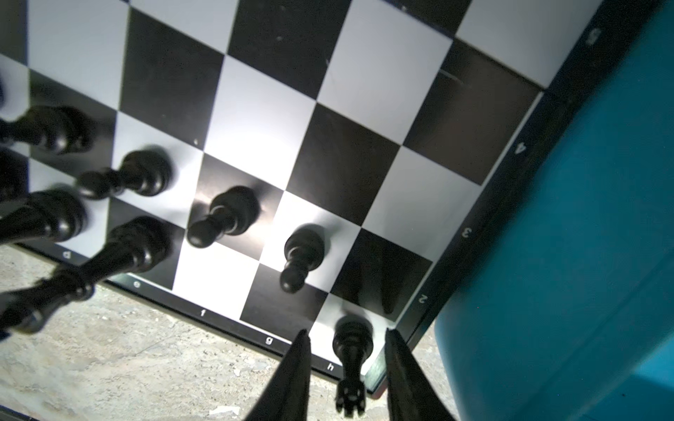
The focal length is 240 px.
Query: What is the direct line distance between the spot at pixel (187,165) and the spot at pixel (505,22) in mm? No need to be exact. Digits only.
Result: 112
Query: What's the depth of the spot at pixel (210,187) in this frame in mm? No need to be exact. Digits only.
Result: 89
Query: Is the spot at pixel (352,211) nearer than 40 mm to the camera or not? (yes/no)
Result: no
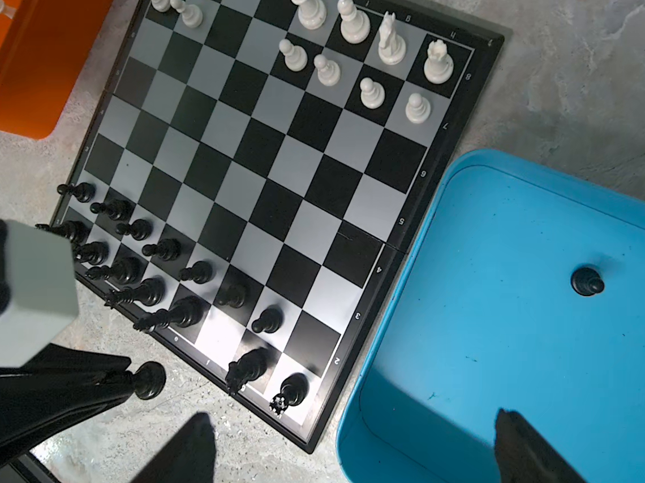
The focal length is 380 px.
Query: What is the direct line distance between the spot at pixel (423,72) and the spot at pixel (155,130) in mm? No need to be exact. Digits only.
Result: 209
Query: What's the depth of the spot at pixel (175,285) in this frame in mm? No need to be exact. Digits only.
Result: 300
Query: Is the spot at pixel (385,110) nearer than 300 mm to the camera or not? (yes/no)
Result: yes
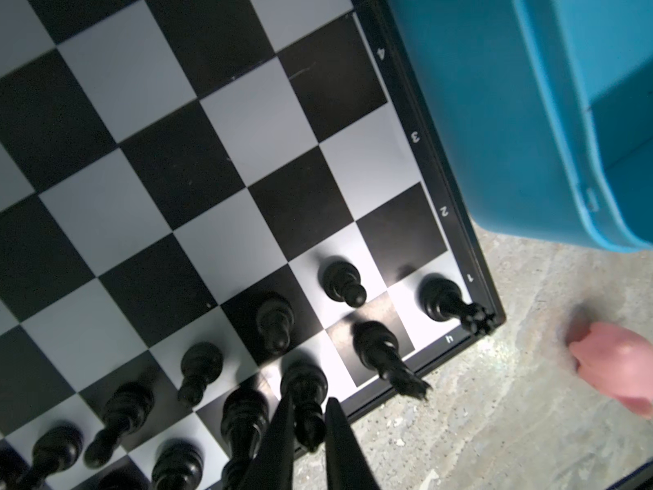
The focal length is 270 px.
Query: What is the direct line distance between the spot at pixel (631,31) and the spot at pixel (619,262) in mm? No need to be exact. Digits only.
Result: 109
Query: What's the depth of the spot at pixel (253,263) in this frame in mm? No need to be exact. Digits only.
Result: 107
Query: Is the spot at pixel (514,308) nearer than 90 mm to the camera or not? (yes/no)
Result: no
